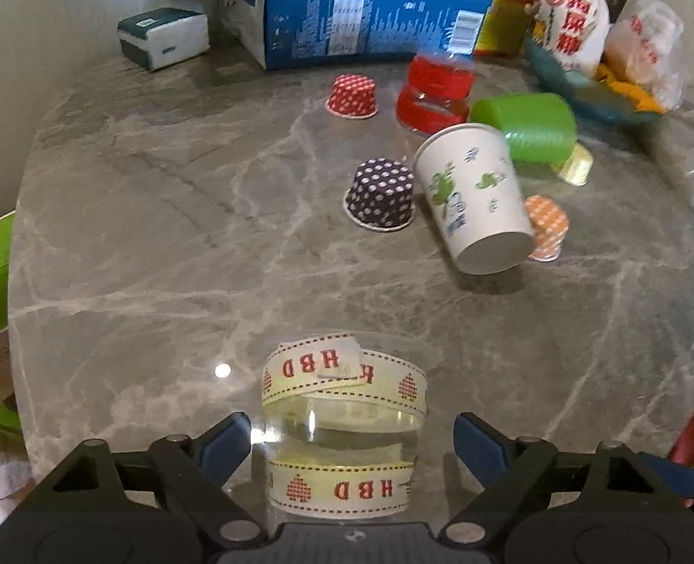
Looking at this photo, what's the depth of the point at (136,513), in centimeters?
About 5.4 centimeters

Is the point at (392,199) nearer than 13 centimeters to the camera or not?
No

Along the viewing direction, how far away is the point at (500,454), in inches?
About 4.0 inches

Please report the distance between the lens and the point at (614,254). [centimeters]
About 27.9 centimeters

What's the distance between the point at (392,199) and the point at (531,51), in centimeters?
About 41.1 centimeters

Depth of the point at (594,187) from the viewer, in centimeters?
About 33.6 centimeters

